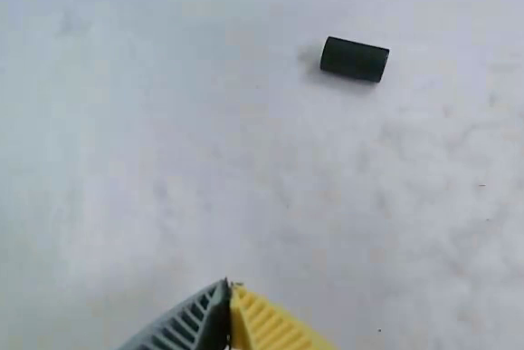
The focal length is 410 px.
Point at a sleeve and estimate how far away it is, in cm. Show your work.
Position in the image: (355, 58)
Opposite edges: (321, 53), (385, 67)
Span in the image = sqrt((385 - 321)**2 + (67 - 53)**2) = 66 px
Real span ~ 3.3 cm
Distance from the camera = focal length * real span / span in the image = 410 * 3.3 / 66 = 20.5 cm
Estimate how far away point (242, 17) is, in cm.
23.3
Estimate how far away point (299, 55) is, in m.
0.220
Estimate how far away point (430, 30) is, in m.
0.221
